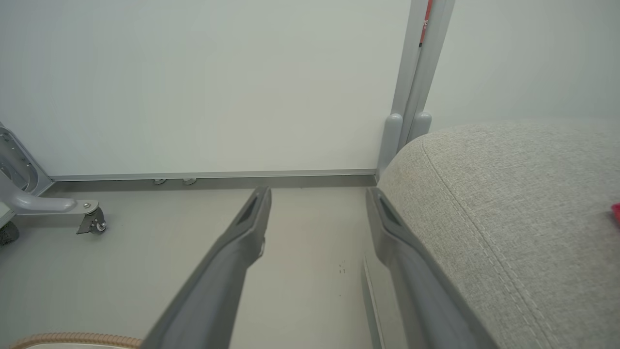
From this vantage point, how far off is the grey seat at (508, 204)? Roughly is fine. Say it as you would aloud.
eighteen centimetres
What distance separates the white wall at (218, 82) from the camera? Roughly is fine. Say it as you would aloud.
fifty centimetres
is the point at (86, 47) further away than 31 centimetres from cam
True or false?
true
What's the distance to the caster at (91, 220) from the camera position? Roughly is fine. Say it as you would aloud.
fifty-six centimetres
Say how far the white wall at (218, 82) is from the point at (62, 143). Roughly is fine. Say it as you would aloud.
forty-six centimetres
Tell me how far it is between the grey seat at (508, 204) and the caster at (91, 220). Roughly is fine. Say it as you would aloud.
seventy-eight centimetres
